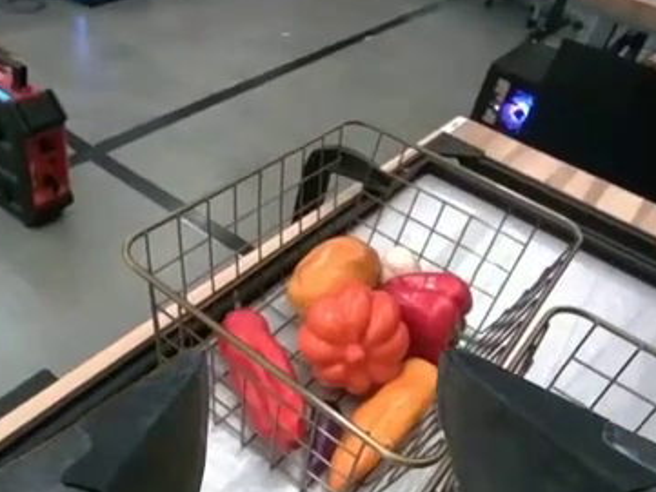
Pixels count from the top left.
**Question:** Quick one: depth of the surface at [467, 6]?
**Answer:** It's about 4.28 metres away.

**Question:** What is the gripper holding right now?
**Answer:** Nothing; its jaws are open.

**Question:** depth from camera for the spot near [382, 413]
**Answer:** Close to 0.41 metres.

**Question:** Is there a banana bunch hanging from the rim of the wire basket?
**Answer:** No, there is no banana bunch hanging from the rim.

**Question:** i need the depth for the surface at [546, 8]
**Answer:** Roughly 4.21 metres.

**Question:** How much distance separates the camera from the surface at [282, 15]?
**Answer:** Roughly 3.49 metres.

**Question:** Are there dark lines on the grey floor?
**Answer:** Yes, there are.

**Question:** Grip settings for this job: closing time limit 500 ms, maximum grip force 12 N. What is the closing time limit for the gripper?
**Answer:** 500 ms

